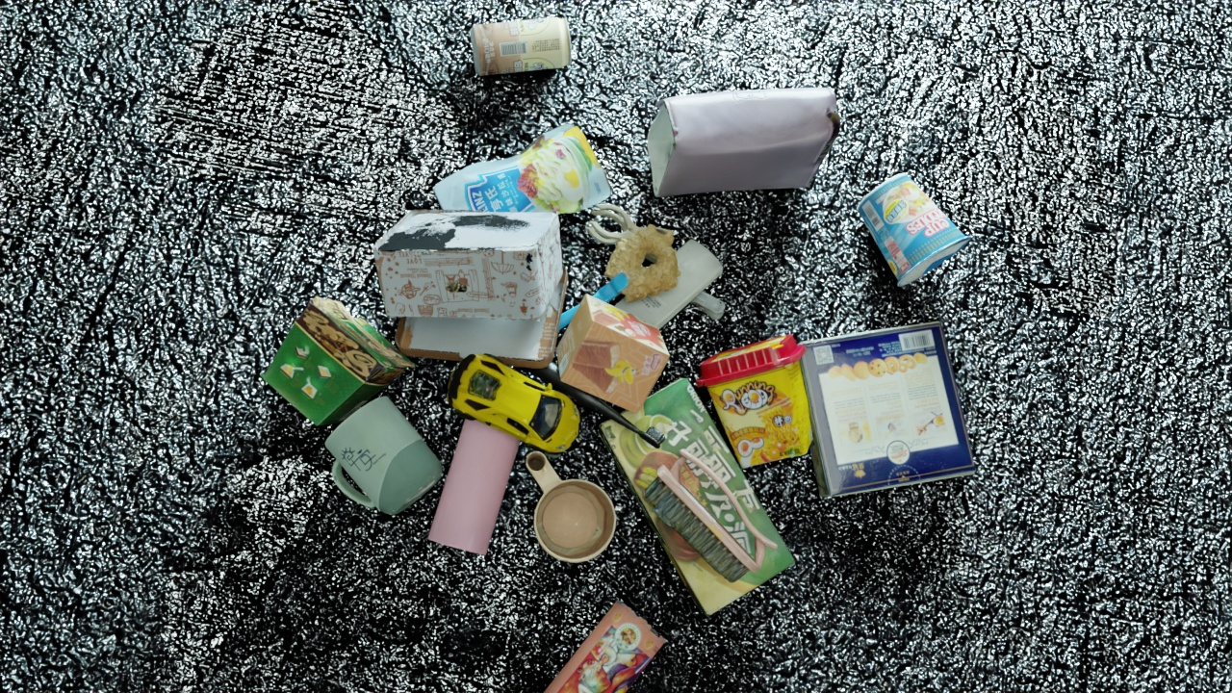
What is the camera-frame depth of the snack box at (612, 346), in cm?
96.7
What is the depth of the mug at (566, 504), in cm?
95.0
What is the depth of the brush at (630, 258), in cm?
101.5
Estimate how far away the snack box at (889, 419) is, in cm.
103.5
